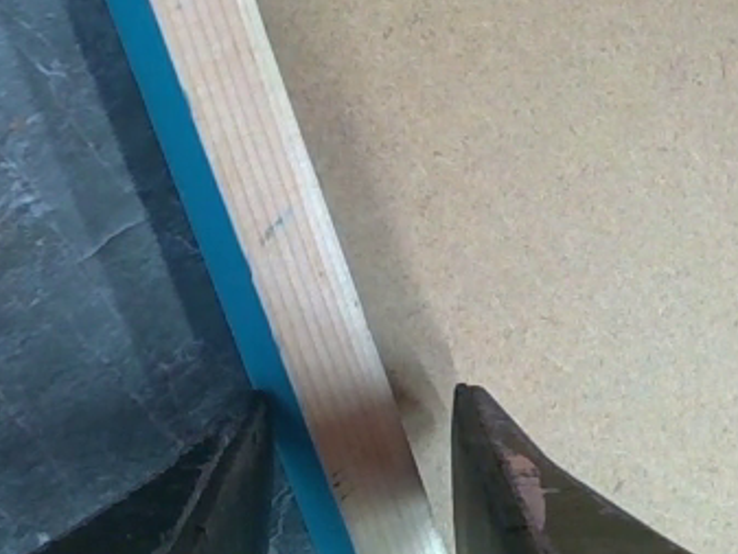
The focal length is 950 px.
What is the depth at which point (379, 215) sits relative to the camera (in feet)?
0.489

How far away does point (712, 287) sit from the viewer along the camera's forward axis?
0.591ft

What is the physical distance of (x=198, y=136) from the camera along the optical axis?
0.416 ft

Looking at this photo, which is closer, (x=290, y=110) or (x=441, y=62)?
(x=290, y=110)

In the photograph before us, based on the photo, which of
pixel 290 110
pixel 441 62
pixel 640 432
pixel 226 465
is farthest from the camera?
pixel 640 432

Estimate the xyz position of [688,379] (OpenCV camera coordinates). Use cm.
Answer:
(6.0, 1.9, 17.8)

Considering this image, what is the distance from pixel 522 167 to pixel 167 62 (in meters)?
0.064

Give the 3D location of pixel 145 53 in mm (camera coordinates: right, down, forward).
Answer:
(-31, -31, 130)

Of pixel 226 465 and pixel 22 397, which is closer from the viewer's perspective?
pixel 226 465

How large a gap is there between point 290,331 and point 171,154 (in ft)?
0.102

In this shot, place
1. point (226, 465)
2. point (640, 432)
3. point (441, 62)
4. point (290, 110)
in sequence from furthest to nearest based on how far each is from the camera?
1. point (640, 432)
2. point (441, 62)
3. point (290, 110)
4. point (226, 465)

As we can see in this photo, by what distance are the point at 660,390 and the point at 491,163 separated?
5.6 centimetres

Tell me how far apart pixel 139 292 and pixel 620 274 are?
8.4cm

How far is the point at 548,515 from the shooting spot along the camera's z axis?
93 millimetres

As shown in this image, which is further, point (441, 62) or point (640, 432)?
point (640, 432)

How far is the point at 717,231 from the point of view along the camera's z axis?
0.589 feet

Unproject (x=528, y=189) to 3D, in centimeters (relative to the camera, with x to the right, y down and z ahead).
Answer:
(2.7, -1.5, 16.1)

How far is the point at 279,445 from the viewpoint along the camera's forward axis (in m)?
0.148

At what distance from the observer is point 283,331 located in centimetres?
13.4

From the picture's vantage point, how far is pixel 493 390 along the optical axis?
0.160 m

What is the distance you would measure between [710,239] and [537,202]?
40mm

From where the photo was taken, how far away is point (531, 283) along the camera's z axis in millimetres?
162
